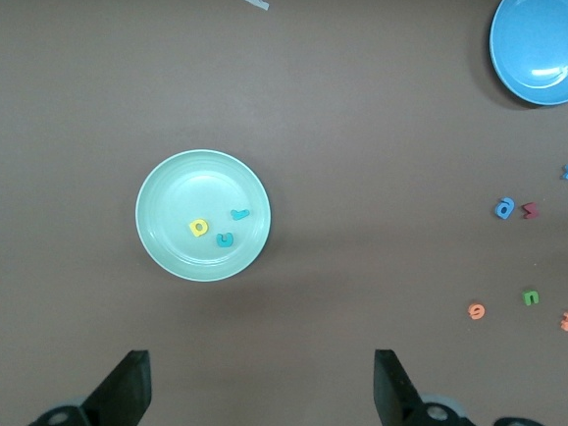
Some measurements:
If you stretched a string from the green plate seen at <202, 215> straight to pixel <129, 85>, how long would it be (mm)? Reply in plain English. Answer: Somewhere around 219 mm.
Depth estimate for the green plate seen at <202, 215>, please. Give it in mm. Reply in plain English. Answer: Looks like 585 mm.
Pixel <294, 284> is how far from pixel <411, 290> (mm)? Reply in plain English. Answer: roughly 196 mm
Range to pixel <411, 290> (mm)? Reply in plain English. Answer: Around 630 mm.
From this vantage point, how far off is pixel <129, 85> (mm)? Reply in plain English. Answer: Depth: 560 mm.
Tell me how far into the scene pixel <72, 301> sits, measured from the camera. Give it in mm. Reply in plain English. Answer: 595 mm, roughly.
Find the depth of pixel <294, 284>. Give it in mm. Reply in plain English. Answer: About 615 mm from the camera.
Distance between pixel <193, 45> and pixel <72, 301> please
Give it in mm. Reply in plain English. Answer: Around 436 mm, point to point.
